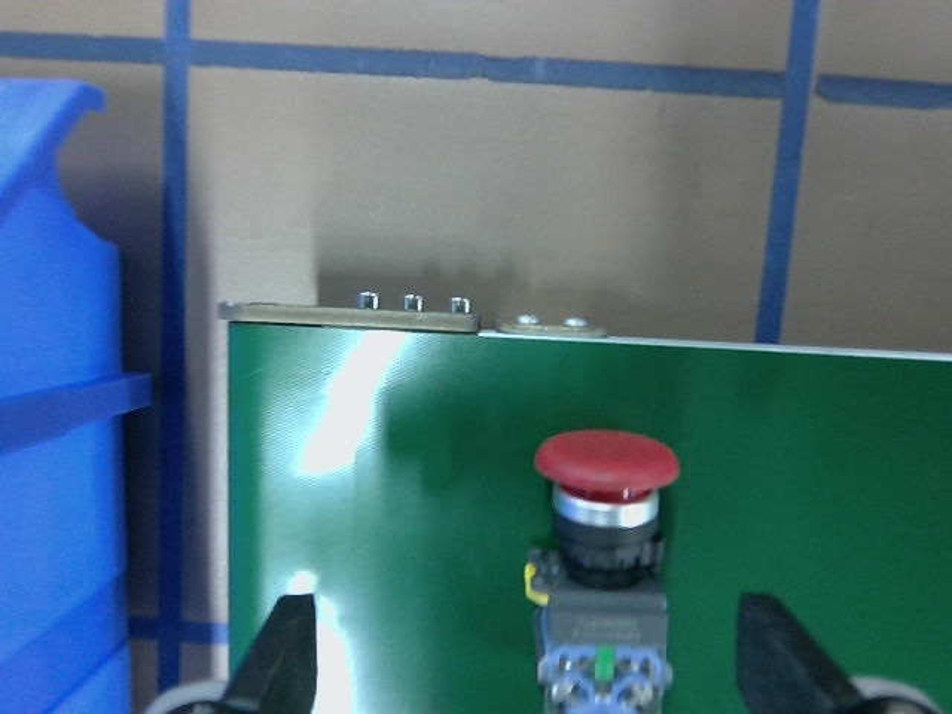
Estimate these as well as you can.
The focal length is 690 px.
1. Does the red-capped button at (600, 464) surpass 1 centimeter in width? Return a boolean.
True
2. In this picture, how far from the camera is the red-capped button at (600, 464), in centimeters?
20.2 centimeters, roughly.
